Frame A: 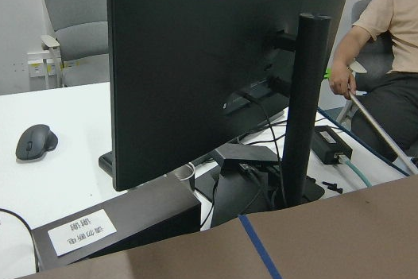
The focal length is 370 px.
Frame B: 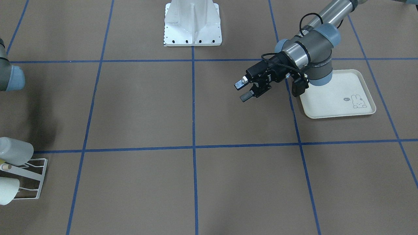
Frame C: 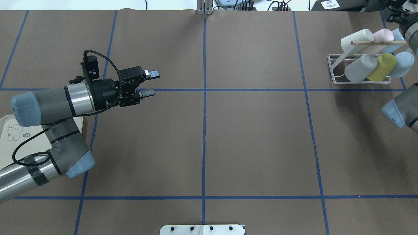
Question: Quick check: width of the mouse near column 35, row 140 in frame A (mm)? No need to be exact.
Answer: 87 millimeters

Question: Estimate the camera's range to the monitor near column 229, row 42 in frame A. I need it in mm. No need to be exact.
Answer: 475 millimeters

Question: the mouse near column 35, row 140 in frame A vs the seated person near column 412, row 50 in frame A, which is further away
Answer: the seated person

